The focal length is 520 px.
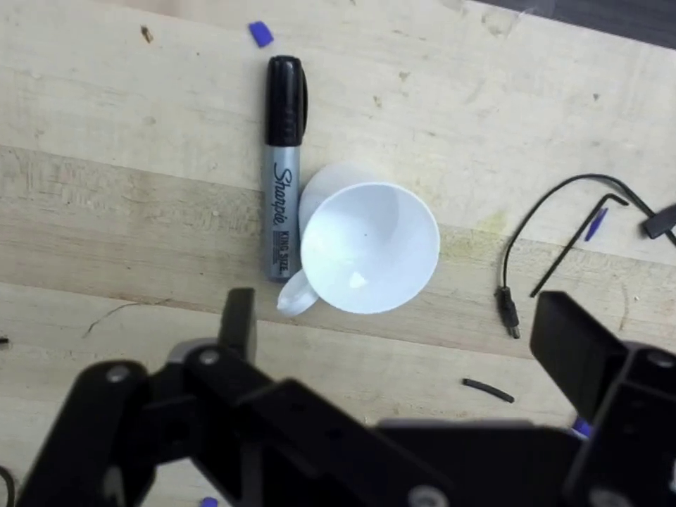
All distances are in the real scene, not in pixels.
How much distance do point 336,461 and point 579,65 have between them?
0.33m

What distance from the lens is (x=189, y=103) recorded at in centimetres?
30.7

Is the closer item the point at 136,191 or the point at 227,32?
the point at 227,32

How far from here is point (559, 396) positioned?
0.43 meters

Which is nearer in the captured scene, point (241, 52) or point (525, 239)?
point (241, 52)

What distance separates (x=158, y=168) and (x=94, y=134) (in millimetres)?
42

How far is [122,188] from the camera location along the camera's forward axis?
0.32 m

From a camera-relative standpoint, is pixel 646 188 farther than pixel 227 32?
Yes

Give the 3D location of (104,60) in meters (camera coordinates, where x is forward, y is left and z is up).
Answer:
(0.292, 0.136, 0.112)

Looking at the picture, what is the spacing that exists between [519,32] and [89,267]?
31.0cm

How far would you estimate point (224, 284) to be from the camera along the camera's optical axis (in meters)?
0.35

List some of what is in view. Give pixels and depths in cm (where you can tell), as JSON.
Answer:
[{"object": "black cable", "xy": [507, 306]}, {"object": "cup", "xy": [370, 246], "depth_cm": 34.3}, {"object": "hex key", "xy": [554, 267], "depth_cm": 38.1}, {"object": "marker", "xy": [282, 176], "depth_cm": 30.9}]

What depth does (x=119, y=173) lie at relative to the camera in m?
0.32

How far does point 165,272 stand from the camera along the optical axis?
34.3 cm

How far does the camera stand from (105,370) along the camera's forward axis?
10.3 cm

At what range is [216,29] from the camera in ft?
0.97

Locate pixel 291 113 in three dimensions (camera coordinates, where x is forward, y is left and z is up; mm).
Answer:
(298, 27, 81)

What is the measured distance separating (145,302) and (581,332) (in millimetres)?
287
